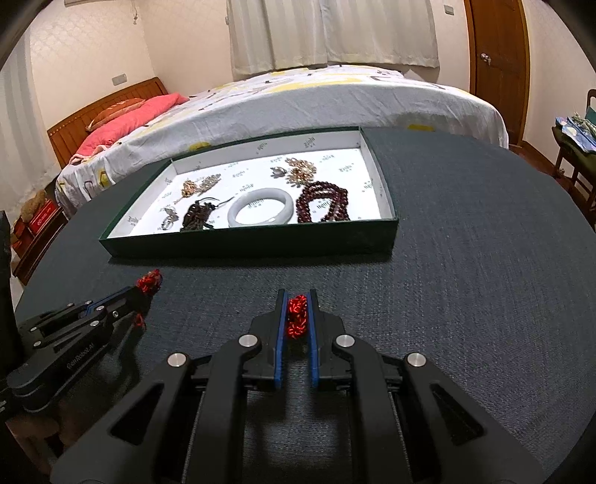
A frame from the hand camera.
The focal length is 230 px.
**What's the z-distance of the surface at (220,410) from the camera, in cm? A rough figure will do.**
4

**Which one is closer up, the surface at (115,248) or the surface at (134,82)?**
surface at (115,248)

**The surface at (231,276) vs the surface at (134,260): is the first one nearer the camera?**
yes

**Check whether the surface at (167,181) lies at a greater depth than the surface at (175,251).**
yes

